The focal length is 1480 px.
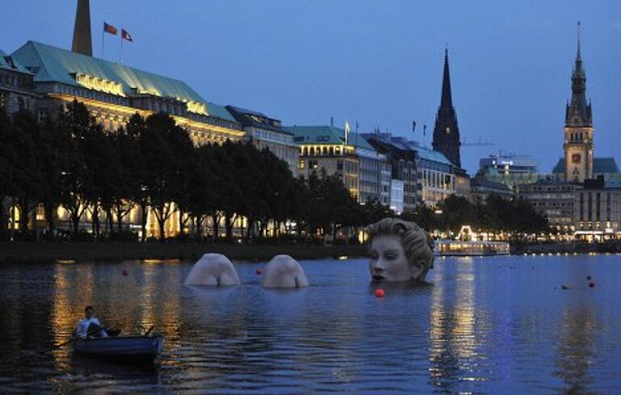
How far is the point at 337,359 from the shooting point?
5178 centimetres

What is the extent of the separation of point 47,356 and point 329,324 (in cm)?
1929

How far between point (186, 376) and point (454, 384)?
839 centimetres

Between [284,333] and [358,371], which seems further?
[284,333]

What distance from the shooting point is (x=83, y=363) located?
162 feet

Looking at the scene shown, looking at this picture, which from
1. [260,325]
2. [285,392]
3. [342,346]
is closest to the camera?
[285,392]

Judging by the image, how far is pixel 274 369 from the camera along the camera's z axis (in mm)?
48656

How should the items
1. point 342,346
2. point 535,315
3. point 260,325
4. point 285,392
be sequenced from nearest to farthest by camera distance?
1. point 285,392
2. point 342,346
3. point 260,325
4. point 535,315

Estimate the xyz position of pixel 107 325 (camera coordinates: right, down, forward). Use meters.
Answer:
(-9.05, 5.72, 65.75)

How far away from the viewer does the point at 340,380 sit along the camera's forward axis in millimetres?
46156

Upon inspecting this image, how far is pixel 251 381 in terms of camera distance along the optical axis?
149ft

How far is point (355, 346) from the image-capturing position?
56656 mm

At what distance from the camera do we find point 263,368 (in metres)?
48.8

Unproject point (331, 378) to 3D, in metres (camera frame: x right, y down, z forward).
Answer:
(0.67, 5.70, 46.53)

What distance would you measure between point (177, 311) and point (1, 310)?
8.90 m

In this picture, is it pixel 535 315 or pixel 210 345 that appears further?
pixel 535 315

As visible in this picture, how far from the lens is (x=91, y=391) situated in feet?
142

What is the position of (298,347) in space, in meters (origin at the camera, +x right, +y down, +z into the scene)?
(-0.44, 5.70, 56.00)

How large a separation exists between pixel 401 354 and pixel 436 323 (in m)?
16.4

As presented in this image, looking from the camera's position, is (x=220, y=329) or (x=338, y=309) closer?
(x=220, y=329)

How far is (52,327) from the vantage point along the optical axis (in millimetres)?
64062

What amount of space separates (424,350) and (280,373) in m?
9.88

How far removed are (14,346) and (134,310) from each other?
21.4 m
